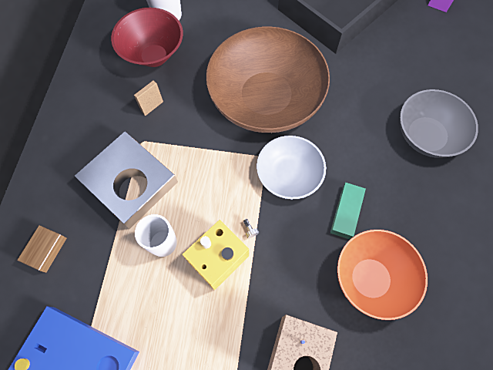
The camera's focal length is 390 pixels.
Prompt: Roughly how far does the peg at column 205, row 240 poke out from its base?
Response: approx. 1.8 centimetres

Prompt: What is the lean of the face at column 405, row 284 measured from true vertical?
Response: approx. 37°

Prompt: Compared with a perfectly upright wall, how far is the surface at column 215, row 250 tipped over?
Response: approx. 90°

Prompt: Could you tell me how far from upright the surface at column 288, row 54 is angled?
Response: approx. 55°

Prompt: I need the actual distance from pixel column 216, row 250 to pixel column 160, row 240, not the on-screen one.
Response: approx. 10.5 centimetres

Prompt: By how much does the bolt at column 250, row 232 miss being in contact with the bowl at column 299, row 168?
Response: approx. 5.3 centimetres

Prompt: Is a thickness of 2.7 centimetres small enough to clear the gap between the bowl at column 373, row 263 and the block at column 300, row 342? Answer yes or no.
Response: yes

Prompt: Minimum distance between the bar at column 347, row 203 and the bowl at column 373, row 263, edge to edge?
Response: approx. 1.7 centimetres

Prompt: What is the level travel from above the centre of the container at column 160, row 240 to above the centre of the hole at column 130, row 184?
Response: approx. 9.7 centimetres

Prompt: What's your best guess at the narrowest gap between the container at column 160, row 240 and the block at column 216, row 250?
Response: approx. 2.3 centimetres

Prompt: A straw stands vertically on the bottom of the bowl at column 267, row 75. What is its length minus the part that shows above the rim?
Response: approx. 5.0 centimetres

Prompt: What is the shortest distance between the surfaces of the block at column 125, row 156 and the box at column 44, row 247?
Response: approx. 7.2 centimetres

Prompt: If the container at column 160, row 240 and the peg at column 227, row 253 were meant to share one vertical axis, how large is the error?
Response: approx. 10.3 centimetres

